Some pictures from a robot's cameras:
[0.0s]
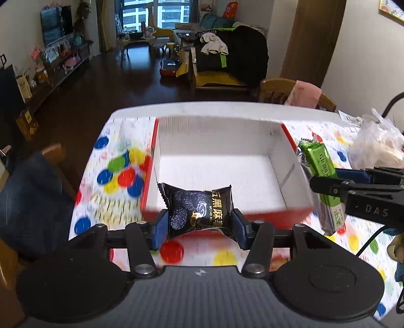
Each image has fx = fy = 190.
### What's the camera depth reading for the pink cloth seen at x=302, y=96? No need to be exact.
The pink cloth seen at x=302, y=96 has a depth from the camera of 812 millimeters.

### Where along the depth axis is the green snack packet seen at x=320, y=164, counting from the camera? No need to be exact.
Measured from the camera, the green snack packet seen at x=320, y=164 is 188 millimeters away.

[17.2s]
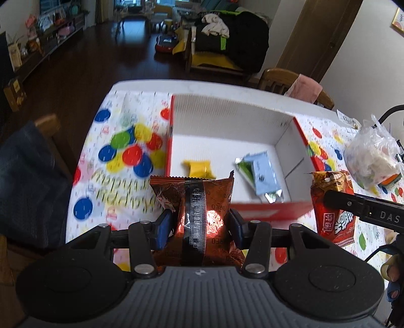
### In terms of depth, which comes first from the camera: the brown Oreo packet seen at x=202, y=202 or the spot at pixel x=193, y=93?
From the camera's viewpoint, the closer of the brown Oreo packet seen at x=202, y=202 and the spot at pixel x=193, y=93 is the brown Oreo packet seen at x=202, y=202.

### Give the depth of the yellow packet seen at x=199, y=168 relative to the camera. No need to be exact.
The distance between the camera and the yellow packet seen at x=199, y=168 comes out to 353 millimeters.

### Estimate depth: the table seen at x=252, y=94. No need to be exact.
The distance between the lens and the table seen at x=252, y=94 is 593 millimeters.

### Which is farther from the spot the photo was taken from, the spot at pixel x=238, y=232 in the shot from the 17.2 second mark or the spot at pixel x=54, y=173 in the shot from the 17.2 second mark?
Out of the spot at pixel x=238, y=232 in the shot from the 17.2 second mark and the spot at pixel x=54, y=173 in the shot from the 17.2 second mark, the one further from the camera is the spot at pixel x=54, y=173 in the shot from the 17.2 second mark.

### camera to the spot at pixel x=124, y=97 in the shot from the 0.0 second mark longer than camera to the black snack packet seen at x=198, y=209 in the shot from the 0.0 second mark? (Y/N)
Y

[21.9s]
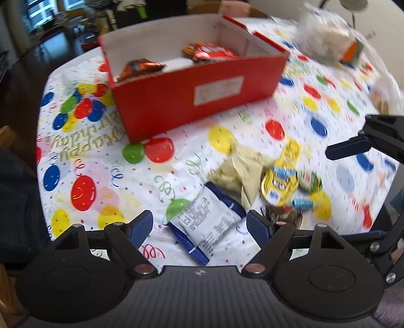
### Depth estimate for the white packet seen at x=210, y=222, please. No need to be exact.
Along the camera's viewing axis, the white packet seen at x=210, y=222 is 203 millimeters out.

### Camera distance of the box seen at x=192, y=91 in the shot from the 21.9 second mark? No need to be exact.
Seen from the camera, the box seen at x=192, y=91 in the shot from the 21.9 second mark lies at a depth of 228 millimeters.

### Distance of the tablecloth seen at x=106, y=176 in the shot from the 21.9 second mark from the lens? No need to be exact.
Looking through the camera, the tablecloth seen at x=106, y=176 in the shot from the 21.9 second mark is about 237 millimeters away.

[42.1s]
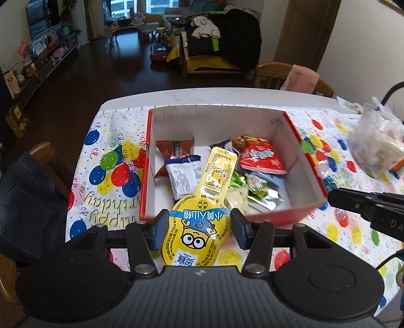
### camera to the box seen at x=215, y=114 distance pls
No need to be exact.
Seen from the camera, the box seen at x=215, y=114 lies at a depth of 358 millimeters.

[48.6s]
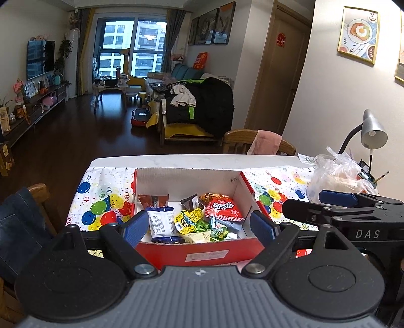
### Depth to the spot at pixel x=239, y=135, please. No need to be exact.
The distance between the lens and the spot at pixel x=239, y=135 is 1002 millimeters.

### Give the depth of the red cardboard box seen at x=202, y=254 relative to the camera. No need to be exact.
The red cardboard box seen at x=202, y=254 has a depth from the camera of 316 millimeters.

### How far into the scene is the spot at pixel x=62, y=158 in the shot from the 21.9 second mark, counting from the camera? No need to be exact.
The spot at pixel x=62, y=158 in the shot from the 21.9 second mark appears at a camera distance of 247 millimeters.

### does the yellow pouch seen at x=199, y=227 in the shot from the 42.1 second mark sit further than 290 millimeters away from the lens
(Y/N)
N

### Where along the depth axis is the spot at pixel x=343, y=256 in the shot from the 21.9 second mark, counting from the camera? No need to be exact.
The camera is separated from the spot at pixel x=343, y=256 in the shot from the 21.9 second mark by 52 millimeters.

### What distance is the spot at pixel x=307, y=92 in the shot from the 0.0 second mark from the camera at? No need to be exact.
Judging by eye, the spot at pixel x=307, y=92 in the shot from the 0.0 second mark is 792 millimeters from the camera.

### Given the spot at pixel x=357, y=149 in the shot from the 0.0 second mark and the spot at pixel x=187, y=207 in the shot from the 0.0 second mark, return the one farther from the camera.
Of the pair the spot at pixel x=357, y=149 in the shot from the 0.0 second mark and the spot at pixel x=187, y=207 in the shot from the 0.0 second mark, the one farther out is the spot at pixel x=357, y=149 in the shot from the 0.0 second mark.

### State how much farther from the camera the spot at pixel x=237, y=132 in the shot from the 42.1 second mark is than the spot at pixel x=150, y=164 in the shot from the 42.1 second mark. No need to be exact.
Subtracting the depth of the spot at pixel x=150, y=164 in the shot from the 42.1 second mark from that of the spot at pixel x=237, y=132 in the shot from the 42.1 second mark gives 114 millimeters.

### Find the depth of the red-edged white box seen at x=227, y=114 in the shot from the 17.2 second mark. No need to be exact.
The estimated depth of the red-edged white box seen at x=227, y=114 in the shot from the 17.2 second mark from the camera is 381 millimeters.

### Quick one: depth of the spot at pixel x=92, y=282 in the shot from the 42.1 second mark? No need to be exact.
The z-distance from the camera to the spot at pixel x=92, y=282 in the shot from the 42.1 second mark is 47 millimeters.

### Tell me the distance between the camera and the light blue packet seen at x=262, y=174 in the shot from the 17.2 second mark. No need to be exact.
From where the picture was taken, the light blue packet seen at x=262, y=174 in the shot from the 17.2 second mark is about 357 millimeters away.

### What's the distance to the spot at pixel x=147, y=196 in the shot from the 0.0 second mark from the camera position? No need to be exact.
The distance between the lens and the spot at pixel x=147, y=196 in the shot from the 0.0 second mark is 253 millimeters.

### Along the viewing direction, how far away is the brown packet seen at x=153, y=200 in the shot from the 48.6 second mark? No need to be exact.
The z-distance from the camera to the brown packet seen at x=153, y=200 in the shot from the 48.6 second mark is 428 millimeters.

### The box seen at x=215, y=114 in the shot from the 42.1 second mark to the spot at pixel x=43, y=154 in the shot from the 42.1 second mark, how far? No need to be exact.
The 3D distance between the box seen at x=215, y=114 in the shot from the 42.1 second mark and the spot at pixel x=43, y=154 in the shot from the 42.1 second mark comes to 458 millimeters.

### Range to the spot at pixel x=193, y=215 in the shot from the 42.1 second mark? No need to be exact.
Judging by eye, the spot at pixel x=193, y=215 in the shot from the 42.1 second mark is 145 millimeters from the camera.

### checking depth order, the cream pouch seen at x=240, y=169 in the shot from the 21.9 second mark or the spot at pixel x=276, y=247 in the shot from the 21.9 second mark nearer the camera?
Between the spot at pixel x=276, y=247 in the shot from the 21.9 second mark and the cream pouch seen at x=240, y=169 in the shot from the 21.9 second mark, the nearer to the camera turns out to be the spot at pixel x=276, y=247 in the shot from the 21.9 second mark.

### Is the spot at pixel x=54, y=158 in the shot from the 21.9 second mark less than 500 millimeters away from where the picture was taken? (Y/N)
Y

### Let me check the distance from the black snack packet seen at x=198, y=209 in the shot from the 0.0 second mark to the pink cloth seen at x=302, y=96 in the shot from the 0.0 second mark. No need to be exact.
The black snack packet seen at x=198, y=209 in the shot from the 0.0 second mark and the pink cloth seen at x=302, y=96 in the shot from the 0.0 second mark sit about 936 millimeters from each other.

